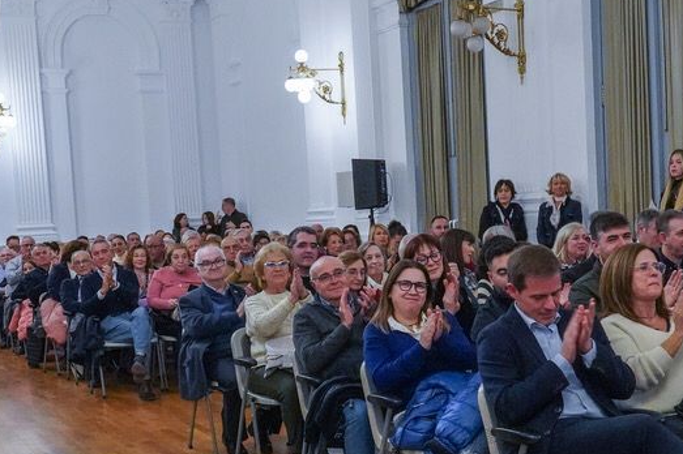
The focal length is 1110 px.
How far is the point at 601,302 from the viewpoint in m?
3.93

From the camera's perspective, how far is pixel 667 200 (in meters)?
8.34

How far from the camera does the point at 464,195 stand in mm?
11299

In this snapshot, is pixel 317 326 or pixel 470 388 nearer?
pixel 470 388

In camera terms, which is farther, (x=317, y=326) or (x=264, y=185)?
(x=264, y=185)

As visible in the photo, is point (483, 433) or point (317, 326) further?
point (317, 326)

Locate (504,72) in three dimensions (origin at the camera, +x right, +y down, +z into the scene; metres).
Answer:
(1.50, -1.41, 10.31)

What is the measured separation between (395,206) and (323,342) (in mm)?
7605

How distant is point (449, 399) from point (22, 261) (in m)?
9.15

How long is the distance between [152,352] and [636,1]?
4667mm

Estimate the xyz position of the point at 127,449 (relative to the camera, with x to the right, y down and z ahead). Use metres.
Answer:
(-1.26, 1.31, 6.46)

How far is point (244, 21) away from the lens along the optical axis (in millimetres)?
16070

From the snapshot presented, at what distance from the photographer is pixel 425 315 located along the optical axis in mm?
4464

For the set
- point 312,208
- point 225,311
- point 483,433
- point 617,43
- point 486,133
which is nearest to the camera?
point 483,433

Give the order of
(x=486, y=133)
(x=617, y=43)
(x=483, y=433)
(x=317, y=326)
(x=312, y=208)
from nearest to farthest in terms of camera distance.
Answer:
(x=483, y=433) < (x=317, y=326) < (x=617, y=43) < (x=486, y=133) < (x=312, y=208)

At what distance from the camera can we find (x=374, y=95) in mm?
12629

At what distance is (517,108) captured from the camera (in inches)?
400

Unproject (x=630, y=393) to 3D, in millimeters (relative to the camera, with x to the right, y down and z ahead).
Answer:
(957, 554, 3637)

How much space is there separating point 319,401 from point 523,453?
1.51m

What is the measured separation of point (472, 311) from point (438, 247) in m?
0.44

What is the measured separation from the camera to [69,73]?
55.0 feet

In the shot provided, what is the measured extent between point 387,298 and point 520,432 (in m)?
1.16

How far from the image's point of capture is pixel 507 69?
10262mm
